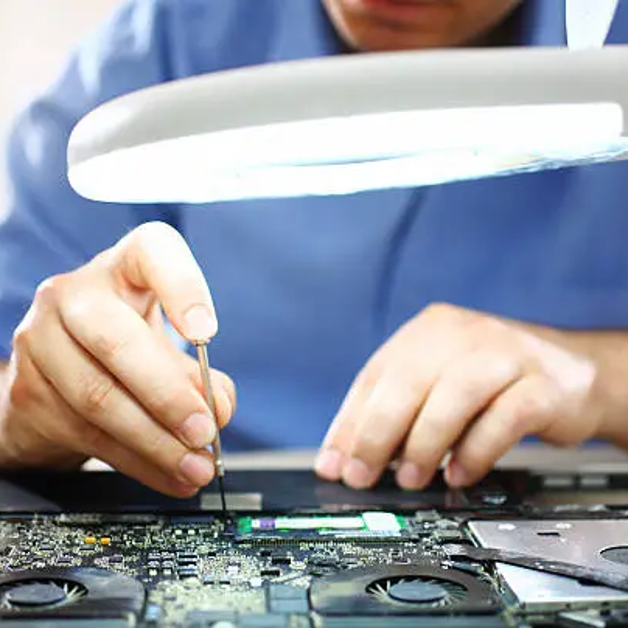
Operator: How far does the screwdriver at pixel x=215, y=418 lie from the point of view of this shot?
Robot: The screwdriver at pixel x=215, y=418 sits about 759 mm away.
Operator: distance from camera to the cooling fan at pixel x=50, y=594?
Robot: Around 641 mm.
Operator: What distance is the point at x=294, y=230 from the camera at?
Robot: Roughly 1018 mm.
Operator: Work out how far the point at x=279, y=380 is from the camera's viewpoint.
Robot: I'd say 1046 mm.
Operator: Could you estimate how much farther the point at x=62, y=359 is from the camera than the point at x=502, y=106?
Robot: 188 mm farther.
Operator: Any idea how far the screwdriver at pixel x=215, y=418 is from the cooling fan at pixel x=50, y=594?
Robot: ~143 mm
Operator: Estimate the distance that separates the point at x=502, y=106 and the point at x=279, y=380.
Robot: Close to 480 mm.
